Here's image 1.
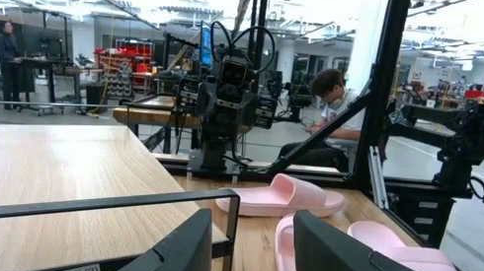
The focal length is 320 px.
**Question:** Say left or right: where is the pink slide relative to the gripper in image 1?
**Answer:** right

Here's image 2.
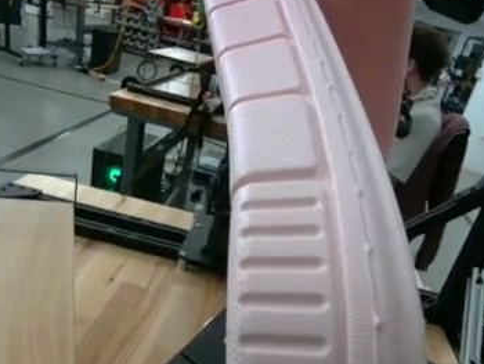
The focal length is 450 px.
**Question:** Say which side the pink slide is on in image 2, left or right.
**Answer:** right

